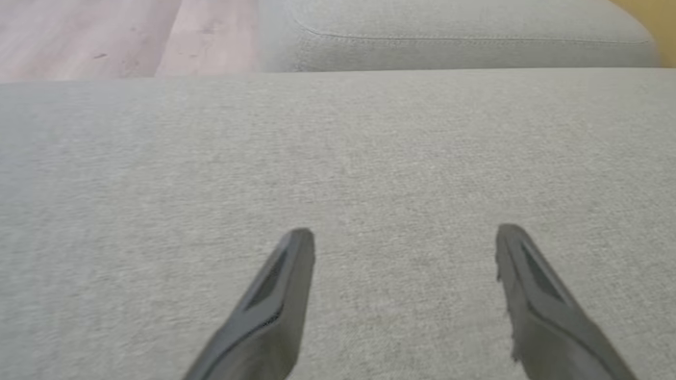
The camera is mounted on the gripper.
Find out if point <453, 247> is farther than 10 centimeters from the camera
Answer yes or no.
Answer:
yes
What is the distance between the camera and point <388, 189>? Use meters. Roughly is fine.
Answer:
0.24 meters
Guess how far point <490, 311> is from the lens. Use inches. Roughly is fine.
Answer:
7 inches
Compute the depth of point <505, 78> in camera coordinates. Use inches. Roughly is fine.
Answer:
15 inches
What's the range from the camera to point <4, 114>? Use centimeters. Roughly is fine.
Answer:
31 centimeters
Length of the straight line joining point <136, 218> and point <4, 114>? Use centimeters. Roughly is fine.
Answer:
16 centimeters
